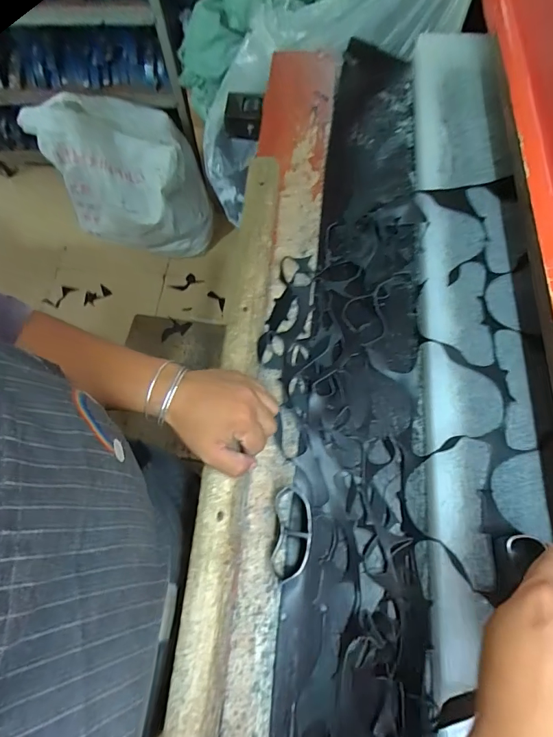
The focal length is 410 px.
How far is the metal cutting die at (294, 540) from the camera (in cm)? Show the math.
Opposite edges: (293, 487), (286, 582)
Physical size ≈ 9.4 cm
Apparent size = √((293 - 286)² + (582 - 487)²) = 95 px
Depth = focal length · physical size / apparent size = 410 · 9.4 / 95 = 40.6 cm
